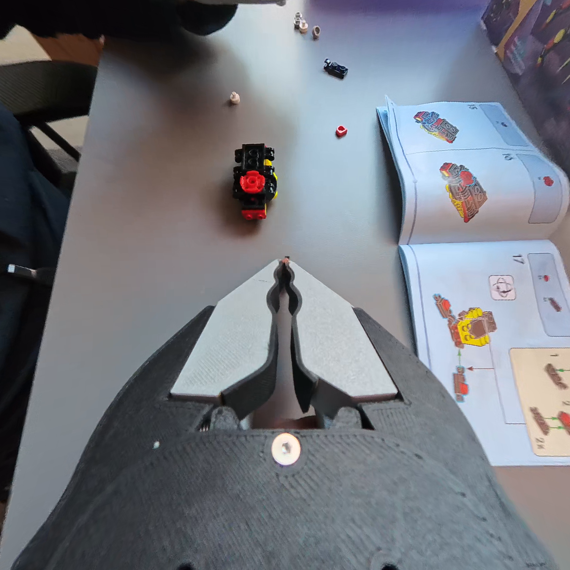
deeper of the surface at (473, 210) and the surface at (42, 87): the surface at (42, 87)
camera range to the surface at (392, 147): 0.178 m
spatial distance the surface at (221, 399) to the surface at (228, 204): 0.154 m
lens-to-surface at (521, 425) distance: 0.137 m
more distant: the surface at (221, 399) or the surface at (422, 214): the surface at (422, 214)
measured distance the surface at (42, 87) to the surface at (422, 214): 0.450 m
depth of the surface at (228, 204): 0.184 m
